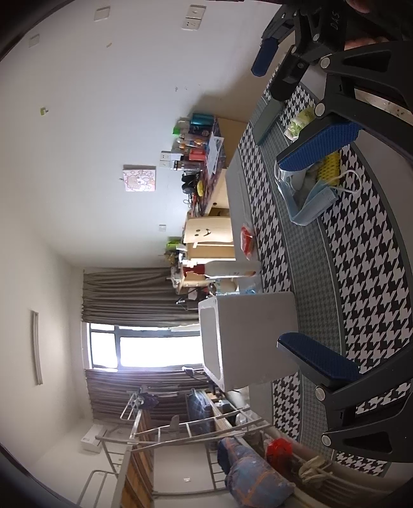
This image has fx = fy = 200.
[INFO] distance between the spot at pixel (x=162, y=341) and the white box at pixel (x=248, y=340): 12.5 ft.
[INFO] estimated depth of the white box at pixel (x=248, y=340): 1.0 ft.
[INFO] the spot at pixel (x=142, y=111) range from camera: 3.2 ft.
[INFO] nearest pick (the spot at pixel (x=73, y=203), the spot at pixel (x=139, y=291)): The spot at pixel (x=73, y=203).
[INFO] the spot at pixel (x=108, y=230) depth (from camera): 7.5 ft.
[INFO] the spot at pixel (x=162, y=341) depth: 11.5 ft.
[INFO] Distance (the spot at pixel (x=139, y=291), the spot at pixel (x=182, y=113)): 11.1 ft.
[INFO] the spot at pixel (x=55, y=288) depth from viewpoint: 8.5 ft.
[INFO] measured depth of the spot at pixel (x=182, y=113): 3.4 ft.
